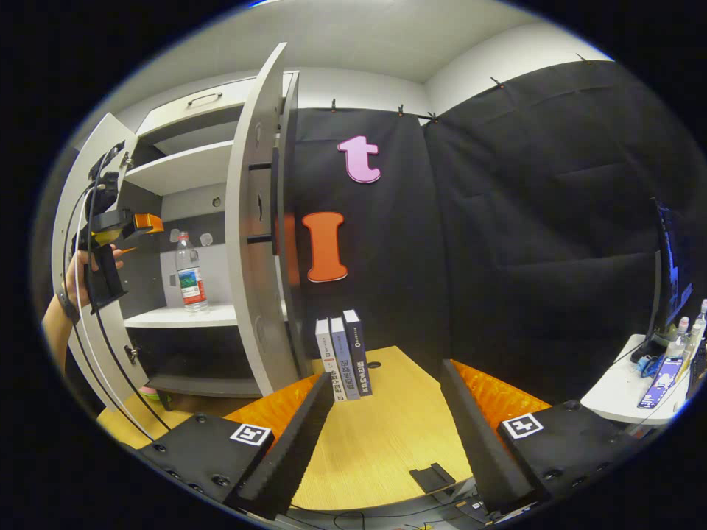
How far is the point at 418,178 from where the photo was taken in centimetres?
102.2

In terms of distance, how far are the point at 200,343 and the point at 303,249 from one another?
62.1 centimetres

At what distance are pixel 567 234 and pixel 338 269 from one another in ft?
2.906

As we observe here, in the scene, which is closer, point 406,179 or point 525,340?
point 525,340

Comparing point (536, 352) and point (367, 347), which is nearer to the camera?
point (536, 352)

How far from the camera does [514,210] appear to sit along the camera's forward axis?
28.03 inches

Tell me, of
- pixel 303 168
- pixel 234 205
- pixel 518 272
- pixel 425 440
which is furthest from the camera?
pixel 303 168

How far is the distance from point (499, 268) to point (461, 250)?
0.678 feet

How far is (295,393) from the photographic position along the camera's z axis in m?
0.114

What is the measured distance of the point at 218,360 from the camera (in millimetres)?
674

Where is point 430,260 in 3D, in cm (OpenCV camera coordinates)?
(34.8, -2.6, 102.5)

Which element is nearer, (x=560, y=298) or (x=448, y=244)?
(x=560, y=298)

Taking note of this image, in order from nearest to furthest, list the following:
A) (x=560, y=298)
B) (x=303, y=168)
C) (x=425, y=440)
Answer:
(x=425, y=440)
(x=560, y=298)
(x=303, y=168)

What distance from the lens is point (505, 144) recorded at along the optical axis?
2.241 ft

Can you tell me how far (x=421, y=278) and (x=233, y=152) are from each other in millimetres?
944

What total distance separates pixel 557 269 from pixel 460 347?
606 millimetres

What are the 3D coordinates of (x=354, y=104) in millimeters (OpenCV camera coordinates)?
(-28, -1104, 1121)

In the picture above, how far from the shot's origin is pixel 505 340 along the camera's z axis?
0.752 metres

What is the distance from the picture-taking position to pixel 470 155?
85.0 cm

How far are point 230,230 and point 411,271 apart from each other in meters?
0.887

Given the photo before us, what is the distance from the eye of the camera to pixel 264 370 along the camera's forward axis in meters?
0.226

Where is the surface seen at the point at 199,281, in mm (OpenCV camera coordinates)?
(-411, 46, 529)

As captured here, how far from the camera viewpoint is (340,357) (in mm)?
584
